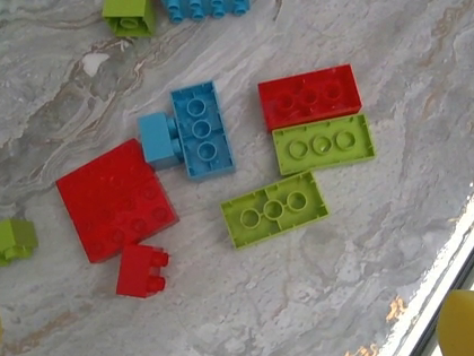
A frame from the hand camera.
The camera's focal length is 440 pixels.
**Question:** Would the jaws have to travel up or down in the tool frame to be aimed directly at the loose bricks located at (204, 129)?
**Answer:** down

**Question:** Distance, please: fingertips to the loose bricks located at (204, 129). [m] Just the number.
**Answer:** 0.217

